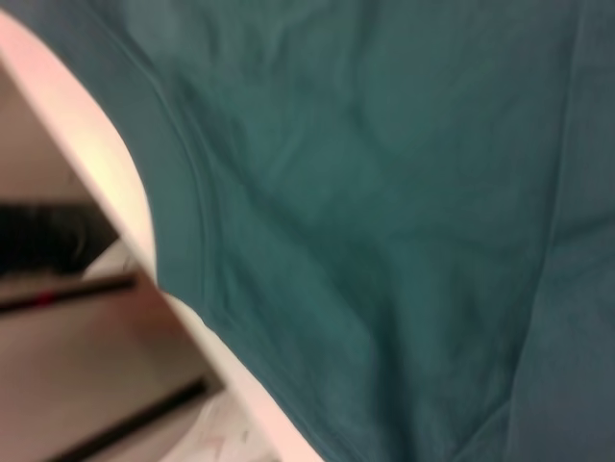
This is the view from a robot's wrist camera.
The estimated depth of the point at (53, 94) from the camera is 272 millimeters.
